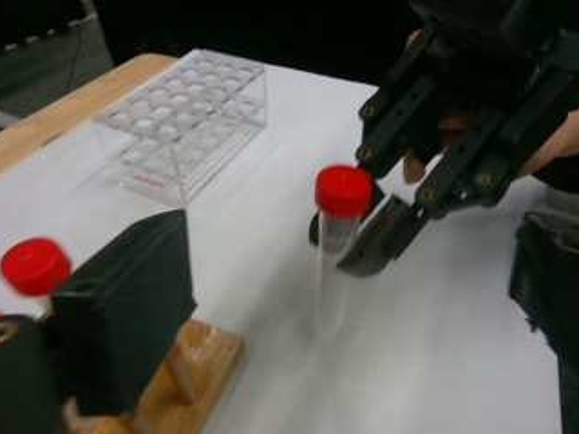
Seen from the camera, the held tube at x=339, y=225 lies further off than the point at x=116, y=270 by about 77mm.
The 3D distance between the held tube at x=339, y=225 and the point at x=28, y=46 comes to 2565mm.
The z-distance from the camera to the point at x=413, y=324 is 272mm.
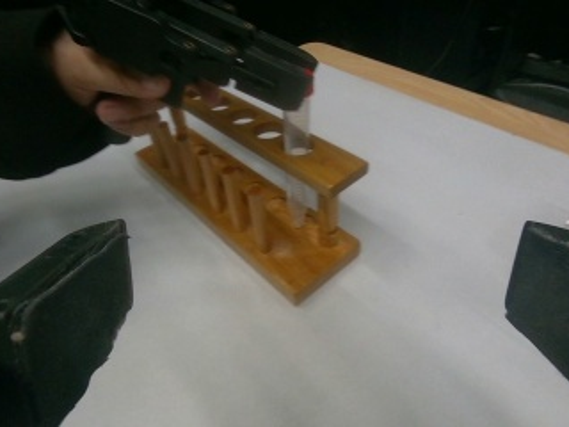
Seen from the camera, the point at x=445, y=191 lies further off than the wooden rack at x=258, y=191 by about 93mm.
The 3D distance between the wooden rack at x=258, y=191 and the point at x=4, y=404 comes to 200mm.
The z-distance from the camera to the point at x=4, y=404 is 58mm.
